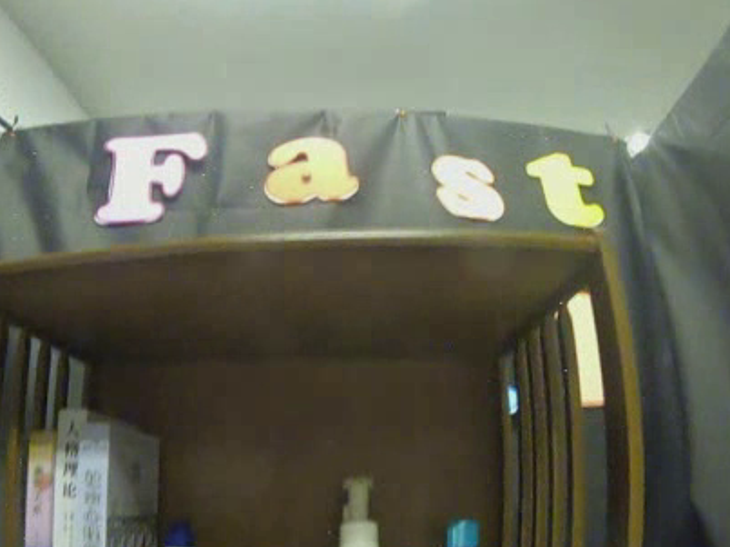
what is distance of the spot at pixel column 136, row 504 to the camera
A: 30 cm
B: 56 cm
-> B
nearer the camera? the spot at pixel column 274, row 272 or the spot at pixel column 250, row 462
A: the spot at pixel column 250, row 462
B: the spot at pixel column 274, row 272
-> B
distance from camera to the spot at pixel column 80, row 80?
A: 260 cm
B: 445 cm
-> A
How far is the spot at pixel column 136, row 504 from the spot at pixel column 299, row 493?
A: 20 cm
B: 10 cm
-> A
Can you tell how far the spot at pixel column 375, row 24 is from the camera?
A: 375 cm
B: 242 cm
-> B
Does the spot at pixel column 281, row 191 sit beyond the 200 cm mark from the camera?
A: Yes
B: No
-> B
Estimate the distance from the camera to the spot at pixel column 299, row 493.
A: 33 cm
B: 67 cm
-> B
